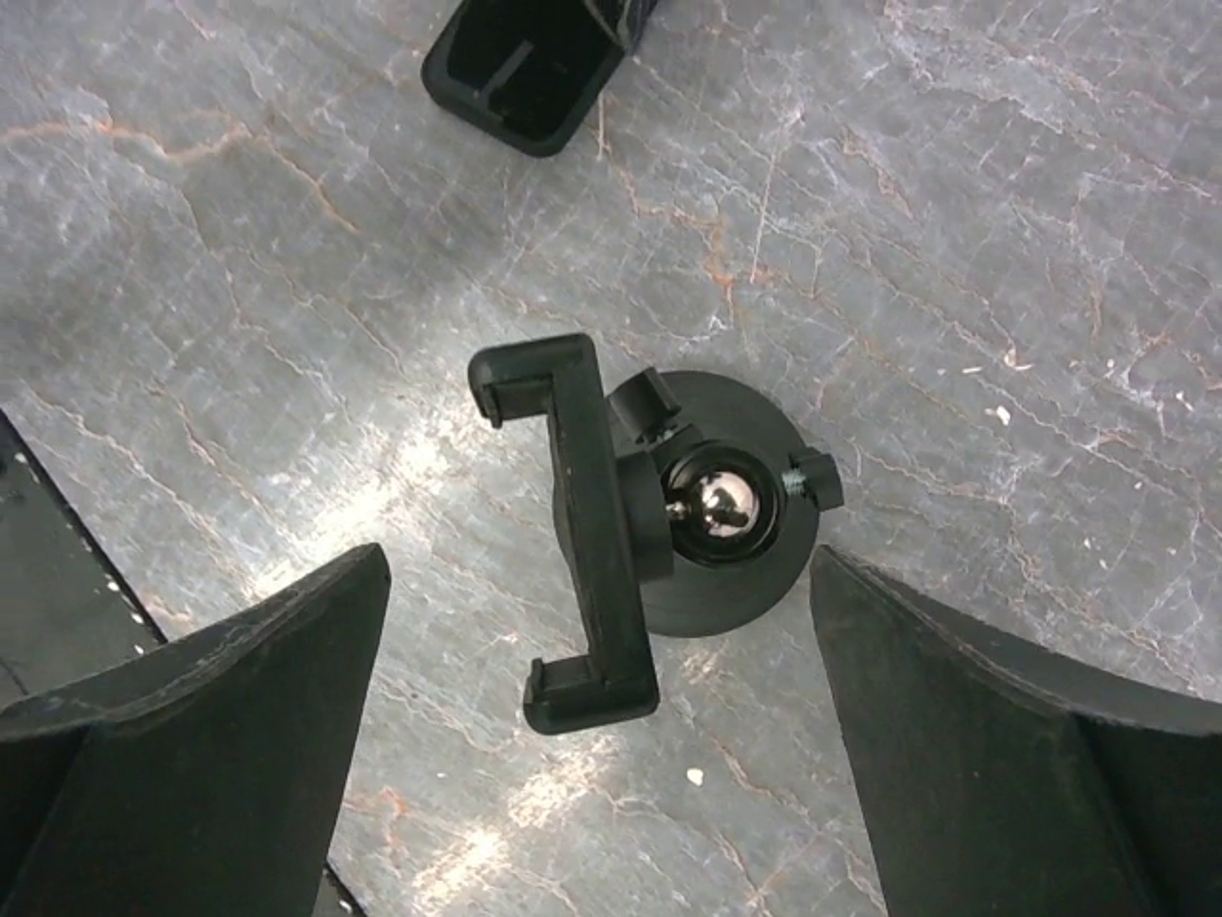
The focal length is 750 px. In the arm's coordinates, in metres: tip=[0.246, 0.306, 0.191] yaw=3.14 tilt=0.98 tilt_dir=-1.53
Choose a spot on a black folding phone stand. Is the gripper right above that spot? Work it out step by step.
Black folding phone stand: at (694, 495)
Spot straight below the gripper: (598, 564)
Error right in the picture: about 0.019 m
Error up in the picture: about 0.014 m
Picture right, in the arm's axes = (cos(yaw), sin(yaw)) = (cos(3.14), sin(3.14)) = (-1.000, 0.002)
Picture up, in the arm's axes = (-sin(yaw), cos(yaw)) = (-0.002, -1.000)
Move = error right * picture right + error up * picture up = 0.019 * (-1.000, 0.002) + 0.014 * (-0.002, -1.000) = (-0.019, -0.014) m
Target = tip + move = (0.246, 0.306) + (-0.019, -0.014) = (0.227, 0.292) m
Distance to move = sqrt((-0.019)^2 + (-0.014)^2) = 0.024 m
Lined up (within 0.02 m)? 0.024 >= 0.02, so no
